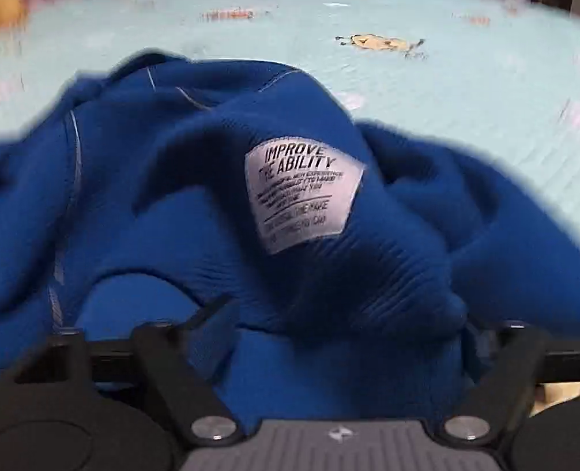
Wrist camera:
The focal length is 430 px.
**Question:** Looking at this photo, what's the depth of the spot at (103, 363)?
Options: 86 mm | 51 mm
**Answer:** 86 mm

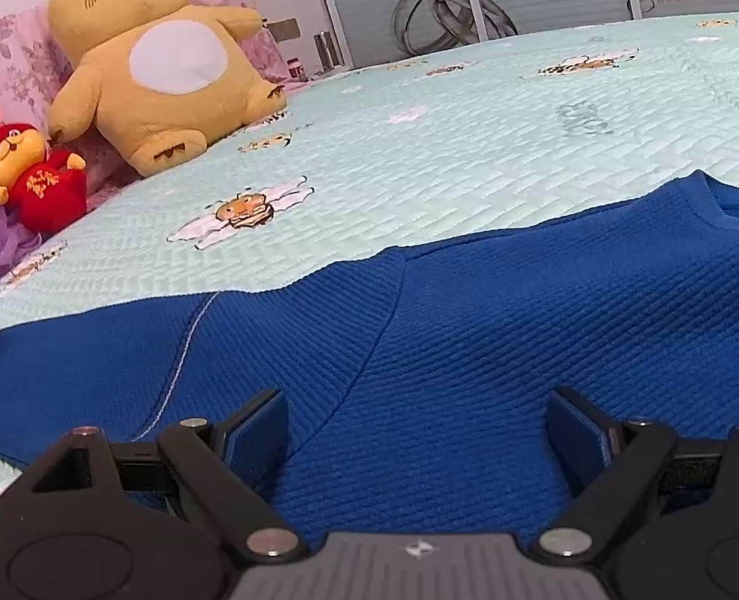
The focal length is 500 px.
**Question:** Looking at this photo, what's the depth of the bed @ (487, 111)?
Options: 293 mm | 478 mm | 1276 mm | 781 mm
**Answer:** 478 mm

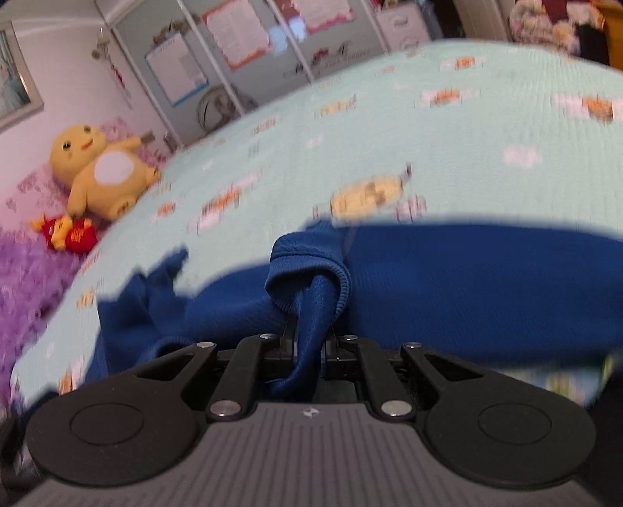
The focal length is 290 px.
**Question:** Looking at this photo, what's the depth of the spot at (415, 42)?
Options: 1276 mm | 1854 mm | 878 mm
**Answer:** 1854 mm

